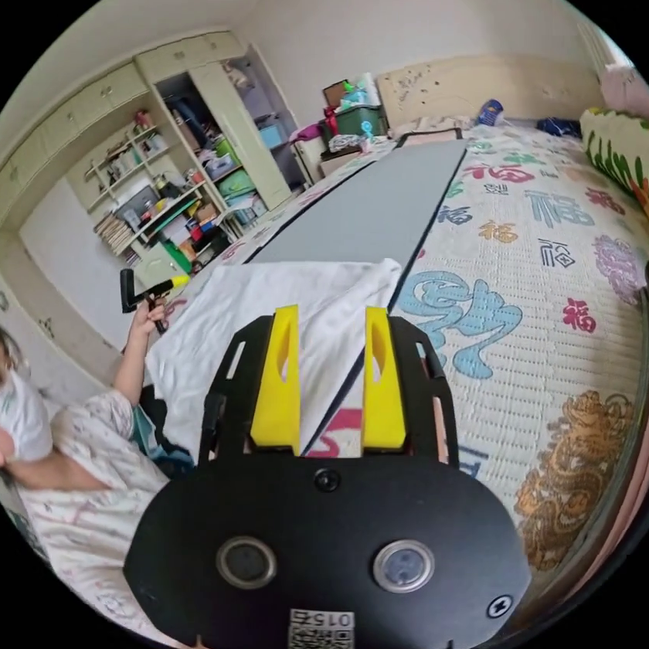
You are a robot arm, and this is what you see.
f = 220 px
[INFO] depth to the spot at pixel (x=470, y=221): 42.6 cm
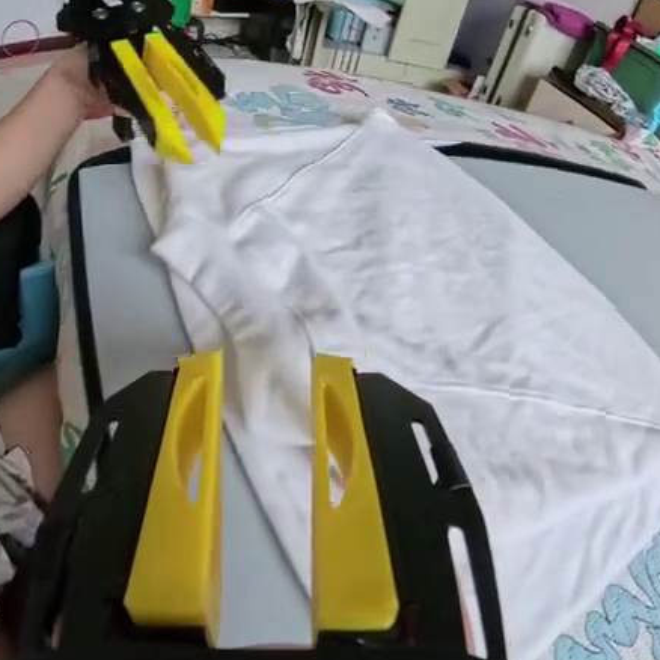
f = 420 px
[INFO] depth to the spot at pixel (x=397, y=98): 101.6 cm
